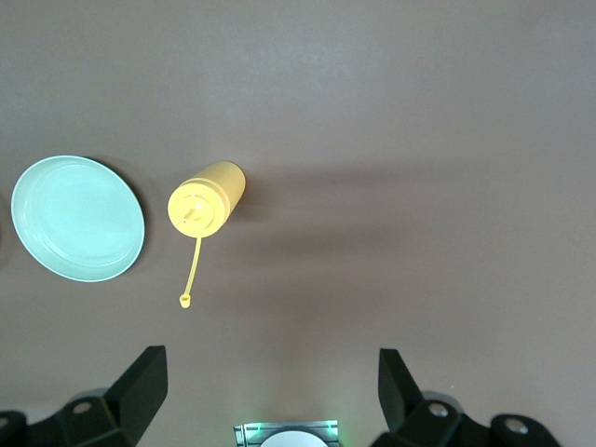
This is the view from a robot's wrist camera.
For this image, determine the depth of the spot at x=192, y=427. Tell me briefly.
Approximately 69.4 cm.
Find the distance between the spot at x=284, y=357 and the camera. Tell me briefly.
It's 63.9 cm away.
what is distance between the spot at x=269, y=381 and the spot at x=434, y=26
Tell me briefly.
I get 62.4 cm.
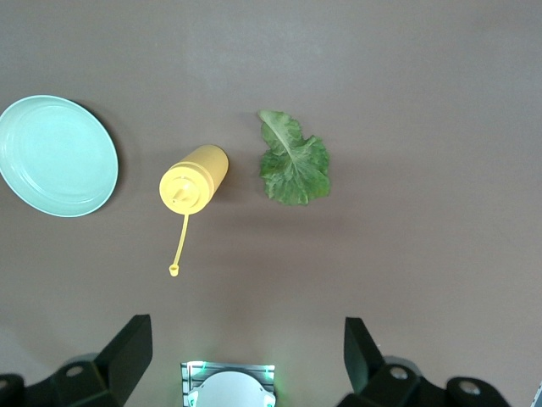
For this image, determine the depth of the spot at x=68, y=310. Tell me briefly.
Approximately 65.6 cm.
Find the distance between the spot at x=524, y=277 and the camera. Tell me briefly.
It's 61.5 cm away.
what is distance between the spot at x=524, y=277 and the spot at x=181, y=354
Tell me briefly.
I get 69.7 cm.
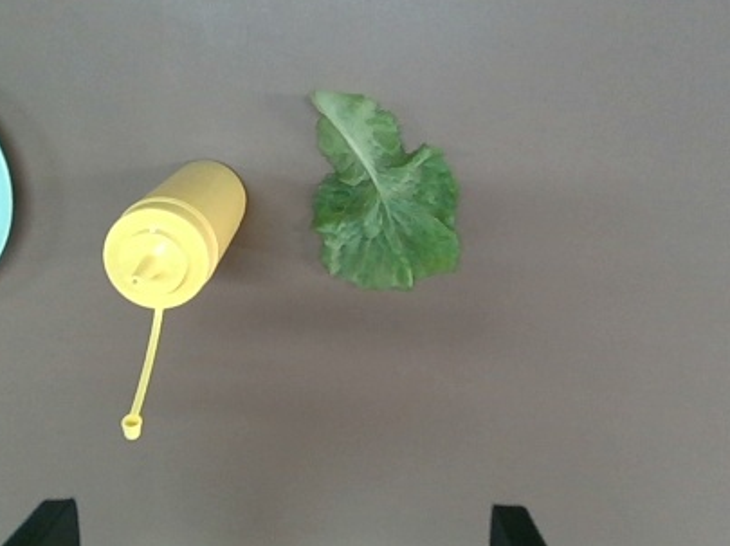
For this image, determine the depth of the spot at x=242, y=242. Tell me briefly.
Approximately 56.7 cm.
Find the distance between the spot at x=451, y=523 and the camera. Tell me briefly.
It's 65.6 cm away.
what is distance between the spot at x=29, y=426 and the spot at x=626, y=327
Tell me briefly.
I get 53.0 cm.
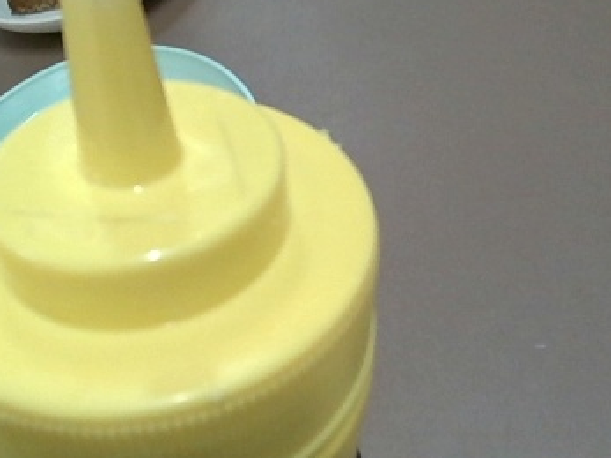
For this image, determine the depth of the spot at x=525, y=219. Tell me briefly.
Approximately 34.1 cm.
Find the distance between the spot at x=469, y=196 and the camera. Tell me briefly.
It's 35.4 cm away.
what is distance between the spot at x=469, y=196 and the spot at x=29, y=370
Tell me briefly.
I get 30.8 cm.
